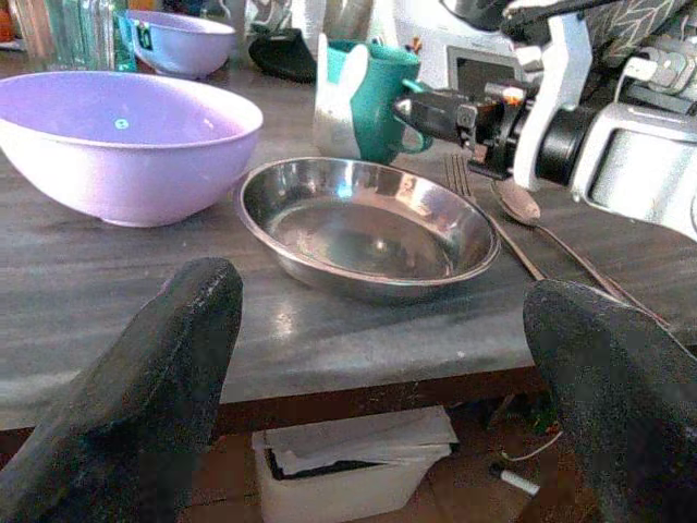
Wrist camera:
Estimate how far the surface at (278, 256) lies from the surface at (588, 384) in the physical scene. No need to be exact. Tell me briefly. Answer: About 168 millimetres, straight-line.
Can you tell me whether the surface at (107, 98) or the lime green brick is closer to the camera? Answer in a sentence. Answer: I don't see the lime green brick anywhere in the frame.
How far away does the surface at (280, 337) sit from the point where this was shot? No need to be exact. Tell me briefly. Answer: Somewhere near 206 millimetres.
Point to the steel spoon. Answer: (534, 214)
